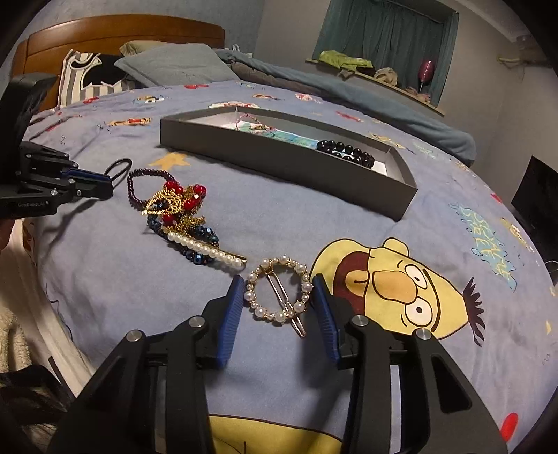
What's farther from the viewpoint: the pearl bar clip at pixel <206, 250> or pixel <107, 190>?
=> Pixel <107, 190>, it's more distant.
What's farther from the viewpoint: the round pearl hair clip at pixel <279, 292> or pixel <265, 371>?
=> The round pearl hair clip at pixel <279, 292>, it's more distant.
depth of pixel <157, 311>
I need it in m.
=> About 0.099m.
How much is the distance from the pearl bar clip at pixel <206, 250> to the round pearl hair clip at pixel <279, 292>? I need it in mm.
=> About 52mm.
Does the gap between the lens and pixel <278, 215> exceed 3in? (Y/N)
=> Y
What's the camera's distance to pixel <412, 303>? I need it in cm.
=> Pixel <412, 303> sits about 11.3cm away.
